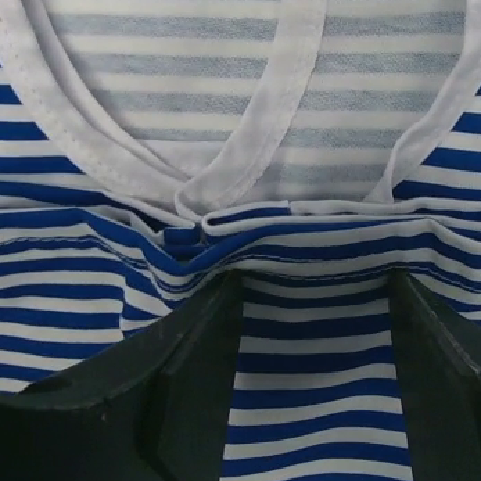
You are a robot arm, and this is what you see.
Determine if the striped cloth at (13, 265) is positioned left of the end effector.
Yes.
